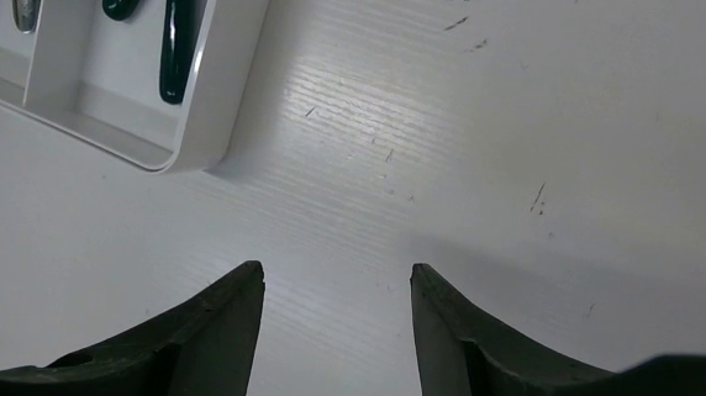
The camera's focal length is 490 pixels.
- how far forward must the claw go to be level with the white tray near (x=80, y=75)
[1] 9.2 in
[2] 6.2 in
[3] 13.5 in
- 2
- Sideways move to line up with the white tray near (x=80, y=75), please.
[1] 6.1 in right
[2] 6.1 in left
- 2
